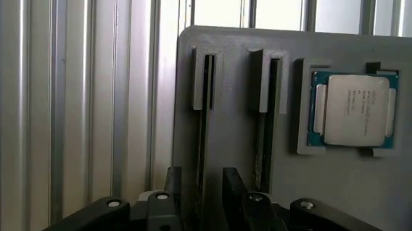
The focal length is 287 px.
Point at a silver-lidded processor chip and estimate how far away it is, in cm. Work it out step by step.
Pixel: (355, 107)
Endpoints: (353, 145), (359, 76)
Apparent span = sqrt((359 - 353)**2 + (145 - 76)**2) = 69 px
Real span ~ 4.2 cm
Distance from the camera = focal length * real span / apparent span = 287 * 4.2 / 69 = 17.5 cm
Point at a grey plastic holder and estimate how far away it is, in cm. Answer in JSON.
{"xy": [233, 134], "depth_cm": 18.0}
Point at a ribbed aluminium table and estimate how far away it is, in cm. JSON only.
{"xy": [35, 99], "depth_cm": 18.1}
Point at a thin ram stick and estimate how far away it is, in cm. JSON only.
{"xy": [202, 142], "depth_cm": 17.5}
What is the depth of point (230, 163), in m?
0.18
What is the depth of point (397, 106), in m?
0.17
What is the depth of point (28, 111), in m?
0.18
